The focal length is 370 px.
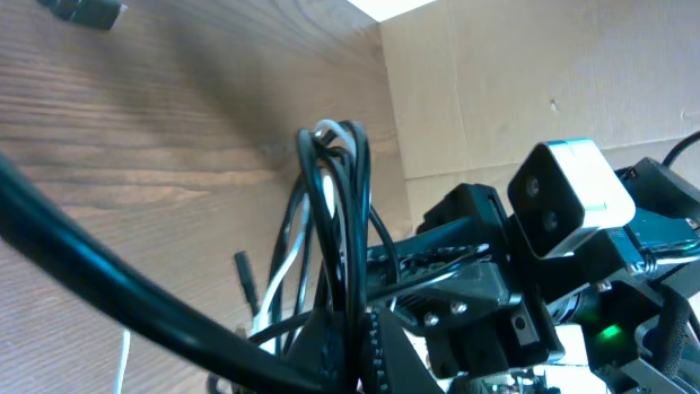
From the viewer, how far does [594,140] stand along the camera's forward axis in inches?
29.76

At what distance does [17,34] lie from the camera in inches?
10.34

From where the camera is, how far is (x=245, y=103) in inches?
18.30

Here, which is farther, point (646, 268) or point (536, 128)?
point (536, 128)

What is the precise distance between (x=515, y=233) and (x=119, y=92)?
0.337m

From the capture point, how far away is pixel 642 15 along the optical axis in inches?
26.93

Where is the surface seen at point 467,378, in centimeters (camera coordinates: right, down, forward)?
(6.3, 9.6, 19.2)

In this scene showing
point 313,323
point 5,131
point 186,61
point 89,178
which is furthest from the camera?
point 186,61

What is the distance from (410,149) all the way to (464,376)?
78.9 centimetres

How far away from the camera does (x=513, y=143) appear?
82.9 cm

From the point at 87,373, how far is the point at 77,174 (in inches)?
5.96

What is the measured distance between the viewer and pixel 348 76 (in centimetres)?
74.0

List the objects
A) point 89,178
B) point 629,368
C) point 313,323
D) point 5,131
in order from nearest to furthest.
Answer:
point 313,323 < point 629,368 < point 5,131 < point 89,178

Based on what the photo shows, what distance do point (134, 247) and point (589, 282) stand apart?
33.3 centimetres

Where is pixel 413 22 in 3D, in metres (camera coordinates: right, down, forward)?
(0.155, -0.425, 0.887)

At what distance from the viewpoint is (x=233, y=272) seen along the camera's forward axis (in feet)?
1.358

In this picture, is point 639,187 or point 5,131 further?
point 5,131

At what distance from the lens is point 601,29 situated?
0.718 m

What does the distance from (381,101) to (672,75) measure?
0.571 meters

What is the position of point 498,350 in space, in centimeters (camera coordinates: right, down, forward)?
(7.6, 7.8, 18.5)

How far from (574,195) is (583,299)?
0.388 feet

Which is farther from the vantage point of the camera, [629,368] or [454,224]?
[629,368]

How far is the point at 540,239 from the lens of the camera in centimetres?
16.4
